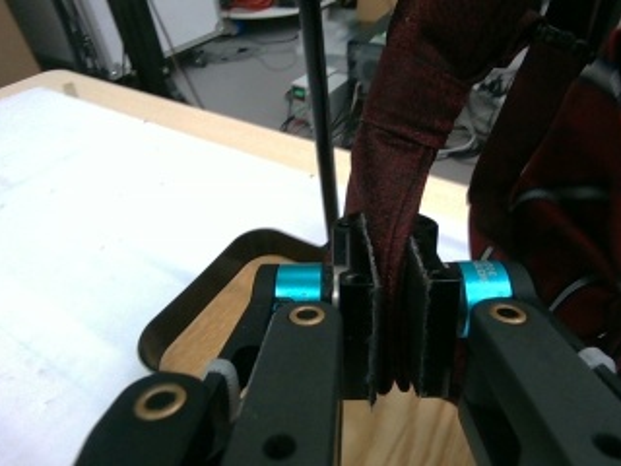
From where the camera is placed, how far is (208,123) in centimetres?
44.9

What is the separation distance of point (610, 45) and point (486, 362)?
7.5cm

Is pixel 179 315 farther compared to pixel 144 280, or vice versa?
pixel 144 280

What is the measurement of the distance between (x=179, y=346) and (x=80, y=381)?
2.10 inches

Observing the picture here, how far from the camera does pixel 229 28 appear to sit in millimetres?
2531

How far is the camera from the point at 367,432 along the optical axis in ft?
0.584

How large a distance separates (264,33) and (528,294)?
281.3cm

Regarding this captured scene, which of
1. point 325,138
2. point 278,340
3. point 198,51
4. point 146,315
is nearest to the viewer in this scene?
point 278,340

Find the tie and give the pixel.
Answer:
(406, 117)

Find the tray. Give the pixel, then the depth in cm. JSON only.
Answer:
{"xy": [191, 336], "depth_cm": 22.1}

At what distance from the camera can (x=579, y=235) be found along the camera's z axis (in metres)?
0.085

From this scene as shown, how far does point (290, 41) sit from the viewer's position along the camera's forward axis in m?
2.465

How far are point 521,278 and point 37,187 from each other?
0.384m

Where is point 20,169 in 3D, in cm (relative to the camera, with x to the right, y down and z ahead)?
(-24.9, -5.4, 37.8)

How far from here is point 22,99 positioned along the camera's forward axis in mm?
487

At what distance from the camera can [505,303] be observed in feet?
0.225

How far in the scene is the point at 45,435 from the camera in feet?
0.658

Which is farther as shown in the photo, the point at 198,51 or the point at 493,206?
the point at 198,51

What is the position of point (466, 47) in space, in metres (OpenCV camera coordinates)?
(0.033, -0.039, 0.087)
